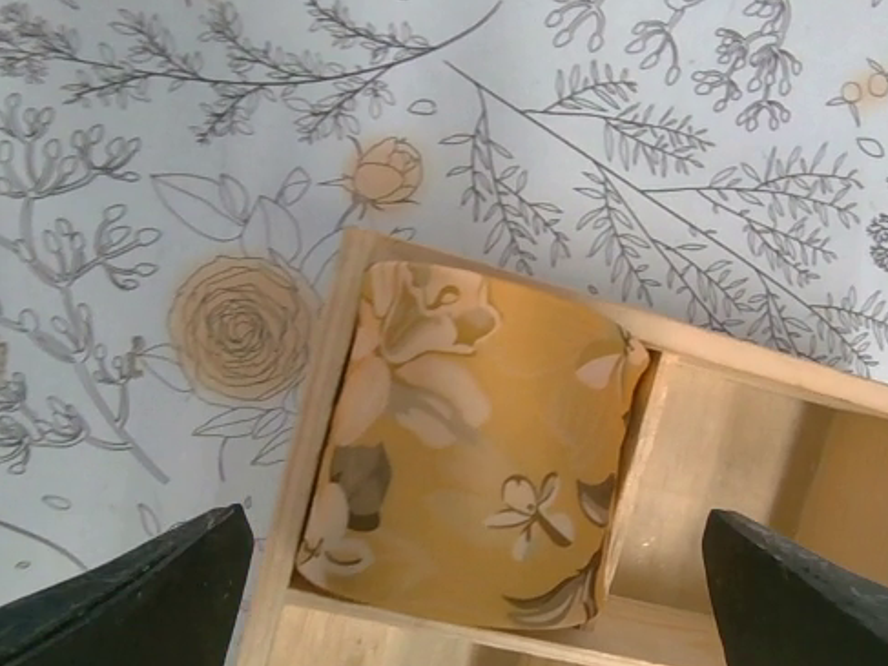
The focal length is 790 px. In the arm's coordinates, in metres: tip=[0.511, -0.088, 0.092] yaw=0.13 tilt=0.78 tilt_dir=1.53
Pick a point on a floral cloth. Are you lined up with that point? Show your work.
Floral cloth: at (491, 374)
Going straight down, the gripper lands at: (469, 526)
Offset right in the image ≈ 0.004 m
Offset up in the image ≈ 0.029 m
Image right, in the arm's axes = (cos(yaw), sin(yaw)) = (cos(0.13), sin(0.13)) = (0.992, 0.130)
Image up, in the arm's axes = (-sin(yaw), cos(yaw)) = (-0.130, 0.992)
Move = offset right * image right + offset up * image up = 0.004 * (0.992, 0.130) + 0.029 * (-0.130, 0.992) = (0.000, 0.029) m
Target = tip + move = (0.511, -0.088) + (0.000, 0.029) = (0.511, -0.059) m
Distance to move = sqrt(0.000^2 + 0.029^2) = 0.029 m
Lined up (within 0.02 m)? 0.029 >= 0.02, so no
